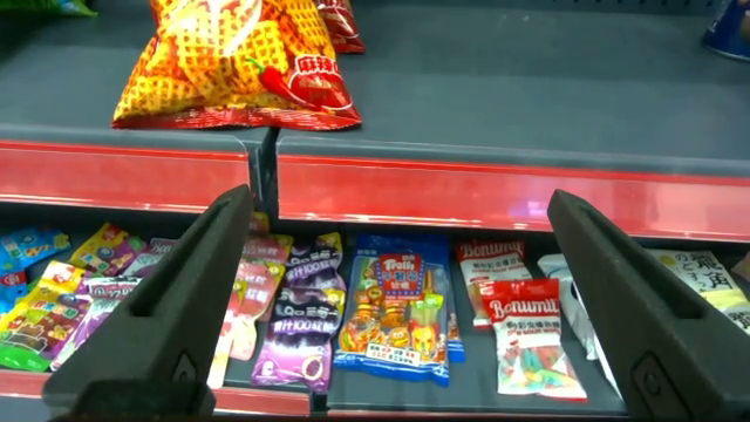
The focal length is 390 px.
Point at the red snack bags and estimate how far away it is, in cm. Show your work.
Location: (234, 59)
Edge pixels: (134, 63), (336, 65)
Span in pixels = √((336 − 134)² + (65 − 63)²) = 202 px
Real span ≈ 10.6 cm
Depth = focal length × real span / span in pixels = 390 × 10.6 / 202 = 20.5 cm
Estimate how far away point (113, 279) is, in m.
0.543
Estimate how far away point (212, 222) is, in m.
0.107
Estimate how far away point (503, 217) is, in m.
0.209
